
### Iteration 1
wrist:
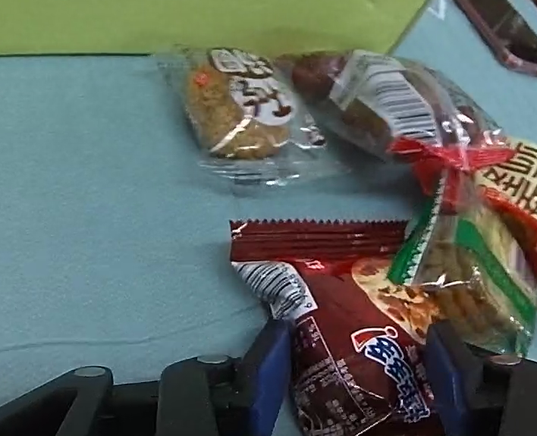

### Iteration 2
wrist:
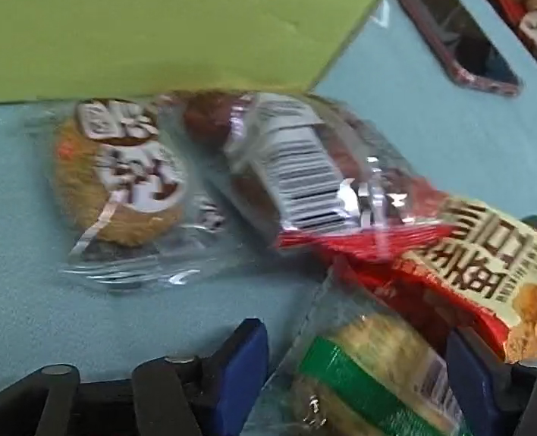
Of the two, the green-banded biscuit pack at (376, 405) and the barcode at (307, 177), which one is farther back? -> The barcode.
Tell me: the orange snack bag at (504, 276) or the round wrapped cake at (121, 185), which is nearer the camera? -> The round wrapped cake.
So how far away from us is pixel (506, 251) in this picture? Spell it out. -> Nineteen centimetres.
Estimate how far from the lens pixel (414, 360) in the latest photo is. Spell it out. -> Fifteen centimetres.
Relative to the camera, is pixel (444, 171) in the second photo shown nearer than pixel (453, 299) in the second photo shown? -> No.
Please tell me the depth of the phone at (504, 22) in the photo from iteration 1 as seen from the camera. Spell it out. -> Forty-one centimetres.
